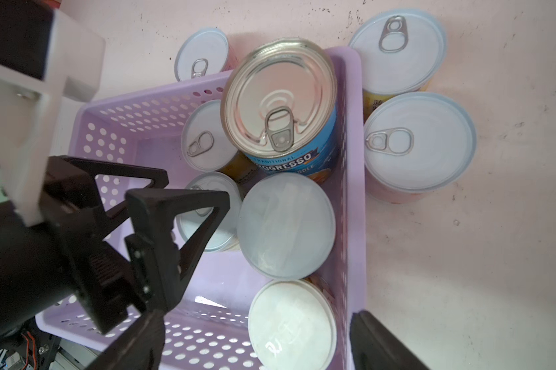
<question>To line the hand up with the larger can seen at (398, 43), how far left or right, and how far up or down?</question>
<answer>11.7 centimetres to the right, 11.3 centimetres up.</answer>
<question>Find the left/right offset of the small can seen at (281, 87) relative to the tips of the gripper.</question>
<answer>1.4 centimetres to the right.</answer>
<question>Tell me how much farther the gripper must advance to line up with the small can seen at (281, 87).</question>
<answer>About 12.0 centimetres.</answer>
